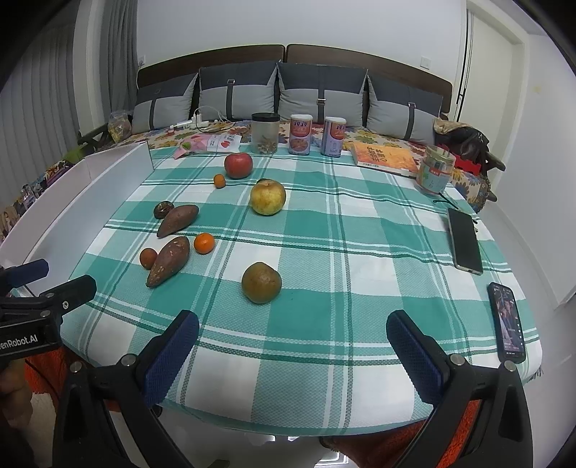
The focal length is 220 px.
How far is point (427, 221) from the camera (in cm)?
41.9
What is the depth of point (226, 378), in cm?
19.9
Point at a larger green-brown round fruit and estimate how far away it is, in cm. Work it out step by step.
Position in the image: (261, 280)
Edge pixels: (244, 272), (277, 295)
Span in the image = sqrt((277 - 244)**2 + (295 - 272)**2) = 40 px
True span ~ 4.7 cm
Distance from the camera = focal length * true span / span in the image = 220 * 4.7 / 40 = 25.9 cm
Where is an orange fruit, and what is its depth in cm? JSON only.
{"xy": [205, 241], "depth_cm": 31.5}
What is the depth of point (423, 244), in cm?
36.6
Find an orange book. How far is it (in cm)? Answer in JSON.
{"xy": [392, 160], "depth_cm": 60.2}
